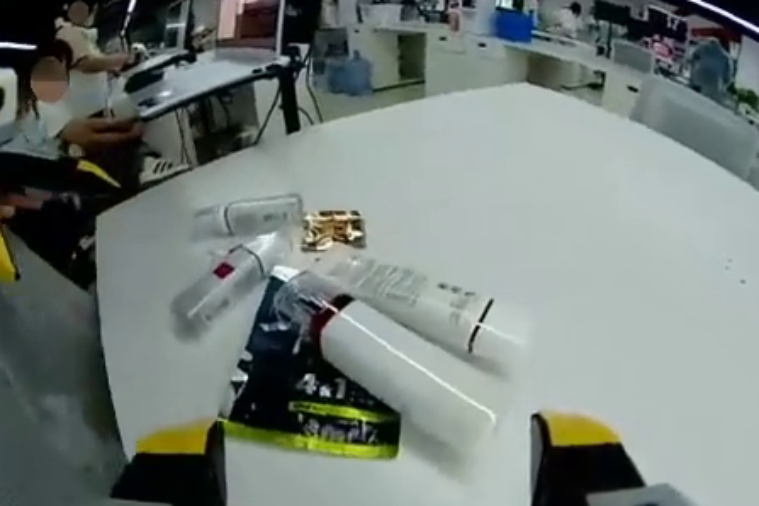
width across the white bottle at (427,384):
0.045 m.
the white bottle at (427,384) distance from viewpoint:
0.191 m.
